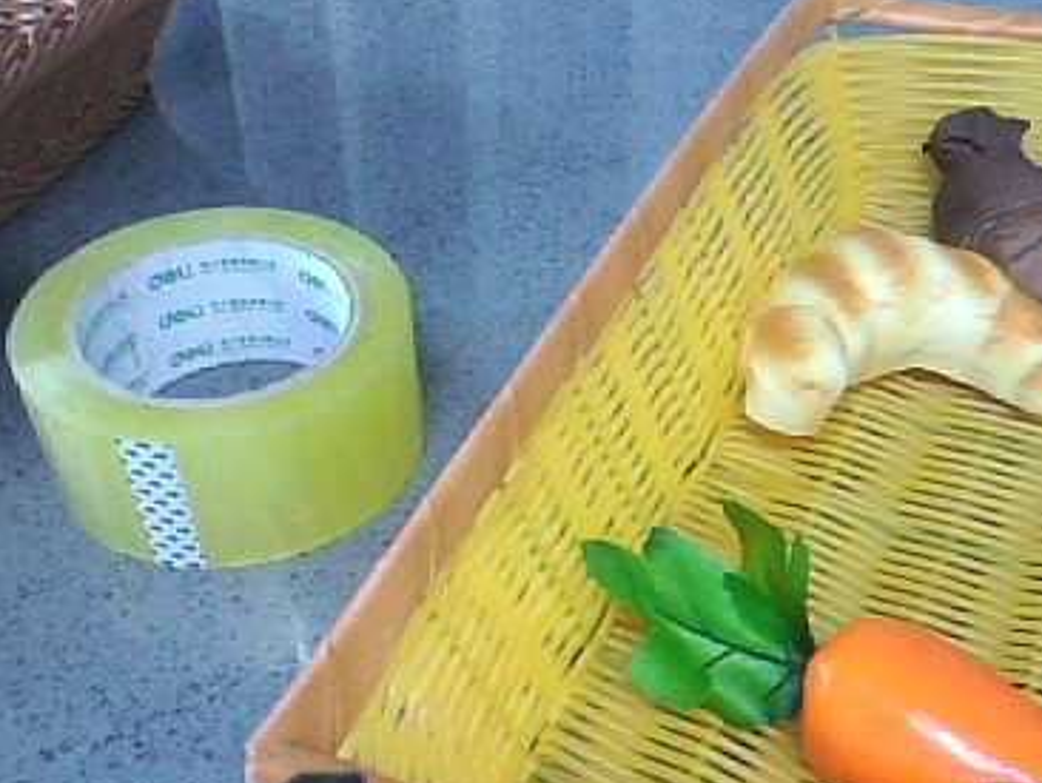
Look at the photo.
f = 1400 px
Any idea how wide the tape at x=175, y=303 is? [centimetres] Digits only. 10.2
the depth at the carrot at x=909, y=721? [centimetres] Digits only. 30.8
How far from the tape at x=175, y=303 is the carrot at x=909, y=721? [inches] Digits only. 10.5
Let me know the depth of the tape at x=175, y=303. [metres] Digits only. 0.435
